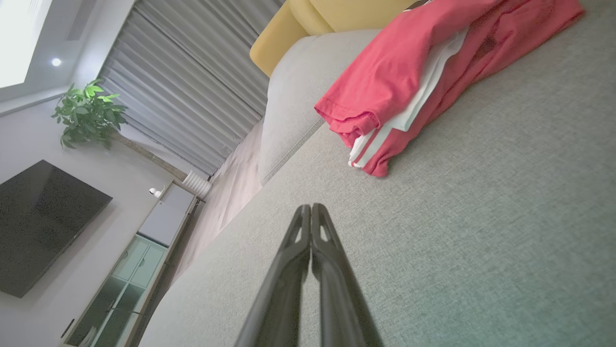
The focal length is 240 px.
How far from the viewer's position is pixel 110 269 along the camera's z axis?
187.8 centimetres

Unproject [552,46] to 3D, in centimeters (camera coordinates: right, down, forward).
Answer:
(18.4, -11.0, 16.6)

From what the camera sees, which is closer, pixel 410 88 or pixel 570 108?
pixel 570 108

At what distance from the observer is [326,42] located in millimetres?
985

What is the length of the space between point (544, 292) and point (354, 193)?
0.151m

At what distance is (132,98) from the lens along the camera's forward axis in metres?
3.472

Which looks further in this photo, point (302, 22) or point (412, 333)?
point (302, 22)

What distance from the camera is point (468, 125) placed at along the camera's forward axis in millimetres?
183

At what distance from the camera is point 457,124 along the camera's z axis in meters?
0.190

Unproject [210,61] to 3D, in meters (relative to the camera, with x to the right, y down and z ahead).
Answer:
(-1.390, -1.857, 3.313)

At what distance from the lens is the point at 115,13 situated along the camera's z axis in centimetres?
286.4

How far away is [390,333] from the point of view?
0.485ft

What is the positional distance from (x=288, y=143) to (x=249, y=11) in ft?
11.020

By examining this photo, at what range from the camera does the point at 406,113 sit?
19.1 cm

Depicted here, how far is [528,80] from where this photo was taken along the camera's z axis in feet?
0.546

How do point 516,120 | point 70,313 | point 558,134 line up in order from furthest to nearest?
point 70,313 → point 516,120 → point 558,134

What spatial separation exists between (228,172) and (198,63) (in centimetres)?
163.5

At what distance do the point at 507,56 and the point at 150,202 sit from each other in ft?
11.449

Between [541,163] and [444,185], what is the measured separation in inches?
2.14

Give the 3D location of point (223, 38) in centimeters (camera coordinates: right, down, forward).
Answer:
(-116.2, -209.7, 318.0)

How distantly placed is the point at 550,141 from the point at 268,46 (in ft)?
9.438

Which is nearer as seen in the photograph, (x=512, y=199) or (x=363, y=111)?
(x=512, y=199)

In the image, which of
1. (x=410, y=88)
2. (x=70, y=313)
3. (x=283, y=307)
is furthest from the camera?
(x=70, y=313)
